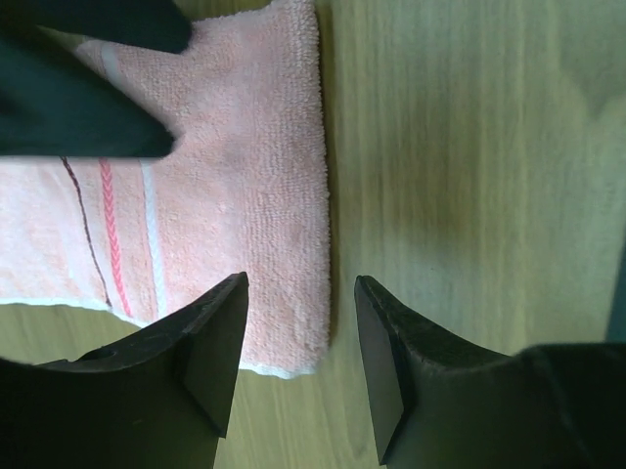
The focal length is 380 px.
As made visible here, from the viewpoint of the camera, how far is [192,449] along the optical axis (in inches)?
3.34

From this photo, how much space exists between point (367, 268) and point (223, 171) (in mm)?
87

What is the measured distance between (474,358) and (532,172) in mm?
102

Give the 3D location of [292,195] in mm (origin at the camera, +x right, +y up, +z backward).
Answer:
(-11, 21, -184)

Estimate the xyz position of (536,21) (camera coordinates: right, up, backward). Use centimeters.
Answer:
(7.5, 7.4, -12.8)

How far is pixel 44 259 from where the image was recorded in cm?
31.2

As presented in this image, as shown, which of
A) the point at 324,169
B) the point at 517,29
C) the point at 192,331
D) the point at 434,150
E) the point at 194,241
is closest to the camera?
the point at 192,331

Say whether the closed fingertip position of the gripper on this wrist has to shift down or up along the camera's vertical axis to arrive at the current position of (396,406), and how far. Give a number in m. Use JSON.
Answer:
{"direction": "down", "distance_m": 0.017}

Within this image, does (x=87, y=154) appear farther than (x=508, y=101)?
No

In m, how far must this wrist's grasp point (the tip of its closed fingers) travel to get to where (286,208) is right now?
0.05

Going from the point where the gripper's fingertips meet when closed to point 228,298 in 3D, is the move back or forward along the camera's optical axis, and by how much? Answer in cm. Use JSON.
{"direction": "back", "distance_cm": 3.1}

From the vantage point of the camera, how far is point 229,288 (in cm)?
12.6

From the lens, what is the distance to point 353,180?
17.7cm

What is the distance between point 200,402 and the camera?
0.09m

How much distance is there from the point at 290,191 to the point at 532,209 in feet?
0.34

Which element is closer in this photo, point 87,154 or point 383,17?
point 87,154

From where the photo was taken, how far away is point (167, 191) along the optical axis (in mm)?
218

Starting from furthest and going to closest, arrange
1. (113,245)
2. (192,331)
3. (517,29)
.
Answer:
(113,245) > (517,29) > (192,331)

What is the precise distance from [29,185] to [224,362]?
264 millimetres

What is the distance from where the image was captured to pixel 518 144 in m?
0.14

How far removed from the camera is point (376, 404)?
103 millimetres

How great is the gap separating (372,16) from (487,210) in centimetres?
9.1

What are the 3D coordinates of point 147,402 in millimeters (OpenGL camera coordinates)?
(-28, -27, -62)

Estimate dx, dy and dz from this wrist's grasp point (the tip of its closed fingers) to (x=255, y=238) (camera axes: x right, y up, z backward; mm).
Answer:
(-25, 17, -49)

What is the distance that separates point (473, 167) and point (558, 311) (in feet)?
0.23

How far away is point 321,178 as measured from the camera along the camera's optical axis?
0.587 feet
